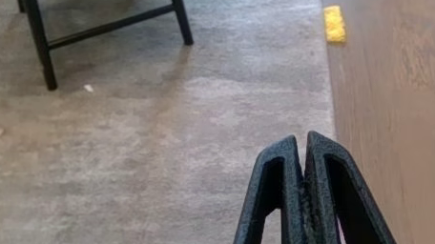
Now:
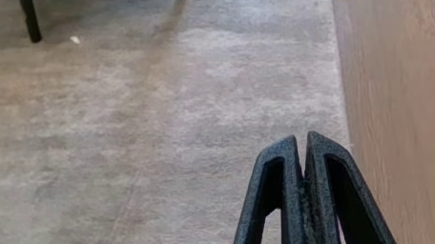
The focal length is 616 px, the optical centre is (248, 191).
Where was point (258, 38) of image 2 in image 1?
[258, 87]
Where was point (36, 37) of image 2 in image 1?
[52, 85]
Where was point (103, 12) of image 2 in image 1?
[114, 61]
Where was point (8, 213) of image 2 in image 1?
out of view
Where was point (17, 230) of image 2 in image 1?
out of view
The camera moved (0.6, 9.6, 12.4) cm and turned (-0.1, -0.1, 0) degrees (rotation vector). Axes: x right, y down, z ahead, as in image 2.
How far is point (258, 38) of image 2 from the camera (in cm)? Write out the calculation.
In image 1: (258, 87)
Lens distortion: small
Without the rotation = (258, 87) rotated by (0.1, 0.1, 0) degrees = (259, 86)
Disparity in y = 86 − 38 = 48 px
Pixels from centre = 86 − 191 = -105 px
Depth = (focal length × move down − pixels from centre × move ahead) ÷ disparity = (616 × 9.6 − (-105) × 12.4) ÷ 48 = (5913.6 − (-1302)) ÷ 48 = 7215.6 ÷ 48 = 150.3 cm
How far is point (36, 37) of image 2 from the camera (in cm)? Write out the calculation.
In image 1: (52, 85)
Lens distortion: small
Without the rotation = (52, 85) rotated by (0.1, 0.1, 0) degrees = (53, 84)
Disparity in y = 84 − 37 = 47 px
Pixels from centre = 84 − 191 = -107 px
Depth = (focal length × move down − pixels from centre × move ahead) ÷ disparity = (616 × 9.6 − (-107) × 12.4) ÷ 47 = (5913.6 − (-1326.8)) ÷ 47 = 7240.4 ÷ 47 = 154.1 cm
